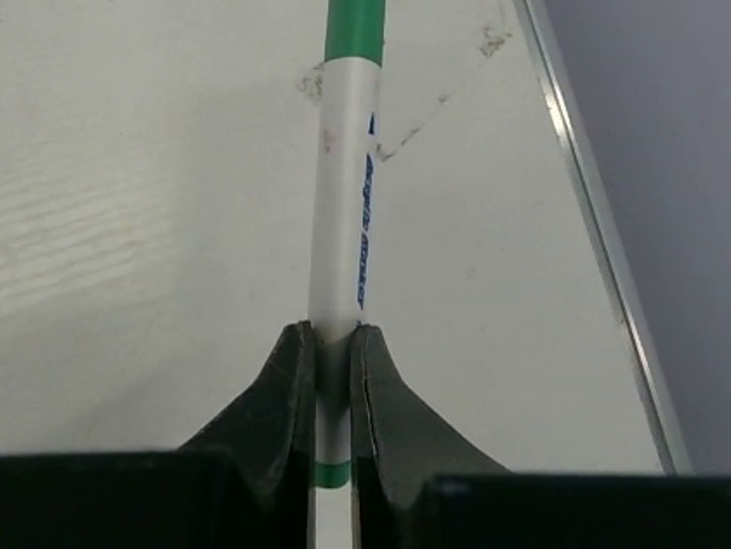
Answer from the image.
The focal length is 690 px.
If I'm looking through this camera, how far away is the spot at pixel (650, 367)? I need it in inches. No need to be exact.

12 in.

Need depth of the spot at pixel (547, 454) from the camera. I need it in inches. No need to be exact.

11 in.

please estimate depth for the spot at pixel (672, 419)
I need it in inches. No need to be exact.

13 in.

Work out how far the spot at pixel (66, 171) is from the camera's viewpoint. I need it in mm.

207 mm.

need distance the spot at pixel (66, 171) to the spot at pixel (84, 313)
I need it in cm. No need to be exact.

4 cm.

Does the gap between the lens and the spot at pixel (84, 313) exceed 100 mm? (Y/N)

Y.

